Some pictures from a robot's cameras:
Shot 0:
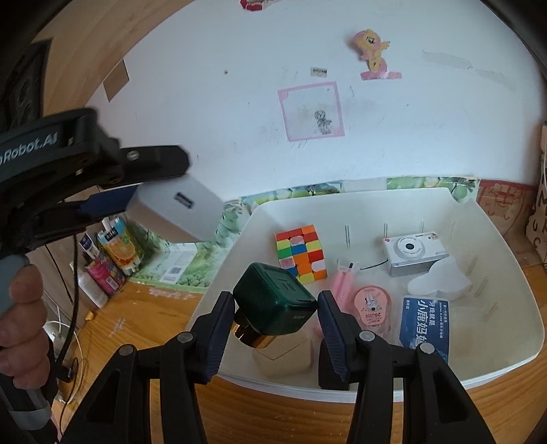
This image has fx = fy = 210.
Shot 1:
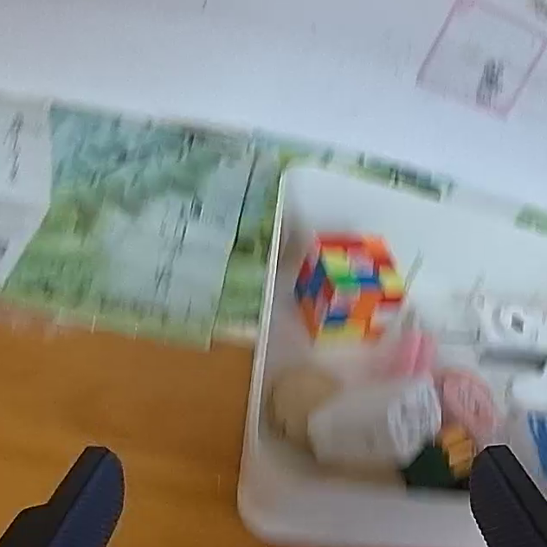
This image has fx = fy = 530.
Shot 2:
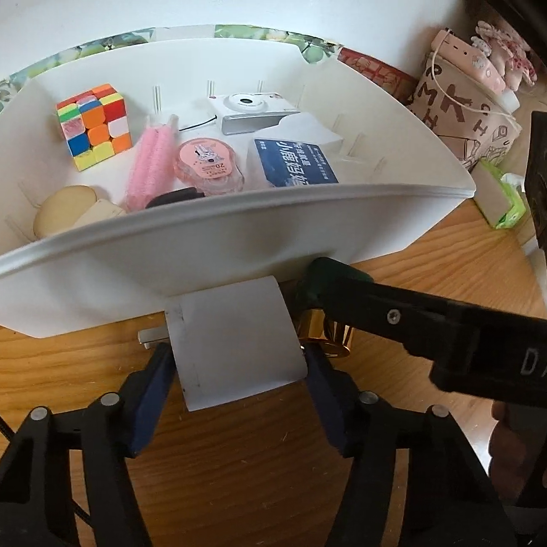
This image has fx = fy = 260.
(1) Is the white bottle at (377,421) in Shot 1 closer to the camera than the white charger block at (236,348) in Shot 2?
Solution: nope
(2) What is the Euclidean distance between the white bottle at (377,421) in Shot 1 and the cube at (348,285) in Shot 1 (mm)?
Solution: about 105 millimetres
